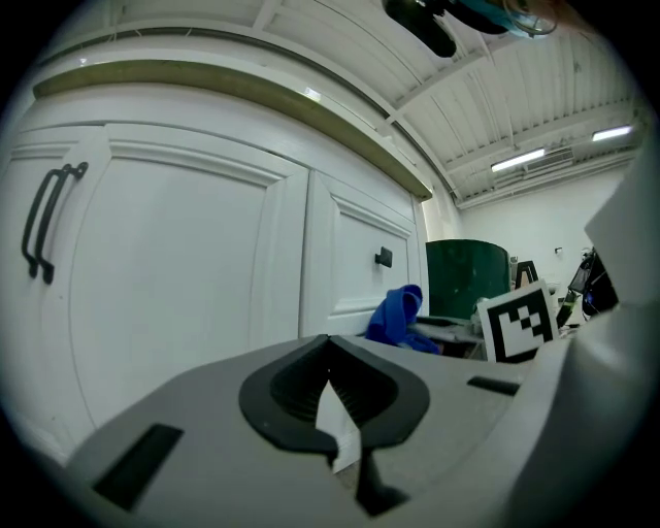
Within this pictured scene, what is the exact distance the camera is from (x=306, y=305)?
0.17m

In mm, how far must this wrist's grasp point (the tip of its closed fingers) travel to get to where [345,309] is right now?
92

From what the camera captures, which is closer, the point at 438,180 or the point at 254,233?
the point at 254,233

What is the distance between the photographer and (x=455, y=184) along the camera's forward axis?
2.82 meters

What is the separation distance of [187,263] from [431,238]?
2624 mm

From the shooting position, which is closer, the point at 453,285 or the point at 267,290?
the point at 267,290

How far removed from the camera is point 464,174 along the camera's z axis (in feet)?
8.10

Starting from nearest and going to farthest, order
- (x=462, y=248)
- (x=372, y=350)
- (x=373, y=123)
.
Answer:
1. (x=372, y=350)
2. (x=462, y=248)
3. (x=373, y=123)

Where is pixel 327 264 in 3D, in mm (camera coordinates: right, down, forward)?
(-2, 2, 192)

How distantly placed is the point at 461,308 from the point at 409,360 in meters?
0.68

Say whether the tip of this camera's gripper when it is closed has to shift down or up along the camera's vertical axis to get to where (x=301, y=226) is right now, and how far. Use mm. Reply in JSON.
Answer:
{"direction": "up", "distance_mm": 96}

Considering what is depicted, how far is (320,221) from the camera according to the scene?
0.19 metres

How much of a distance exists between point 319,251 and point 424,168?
10.937 feet

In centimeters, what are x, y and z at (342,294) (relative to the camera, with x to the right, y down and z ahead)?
(1.8, 4.2, 20.6)

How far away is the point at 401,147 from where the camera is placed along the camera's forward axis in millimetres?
2001

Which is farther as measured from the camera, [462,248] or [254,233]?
[462,248]

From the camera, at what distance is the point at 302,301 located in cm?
16.8

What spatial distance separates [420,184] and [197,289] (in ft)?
1.57

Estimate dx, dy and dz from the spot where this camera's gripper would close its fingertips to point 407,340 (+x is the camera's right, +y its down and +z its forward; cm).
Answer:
(7.6, 3.0, 3.6)

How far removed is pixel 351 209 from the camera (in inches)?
9.01

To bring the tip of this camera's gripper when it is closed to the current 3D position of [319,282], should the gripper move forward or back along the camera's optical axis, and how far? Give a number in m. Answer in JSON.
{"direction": "forward", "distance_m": 0.072}

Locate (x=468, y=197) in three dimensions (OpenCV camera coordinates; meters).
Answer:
(3.462, -1.628, 2.941)

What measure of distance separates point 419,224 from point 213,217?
43.5cm

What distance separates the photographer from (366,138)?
235mm

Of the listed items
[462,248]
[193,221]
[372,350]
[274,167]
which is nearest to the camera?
[372,350]

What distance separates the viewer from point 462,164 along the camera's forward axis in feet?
7.24
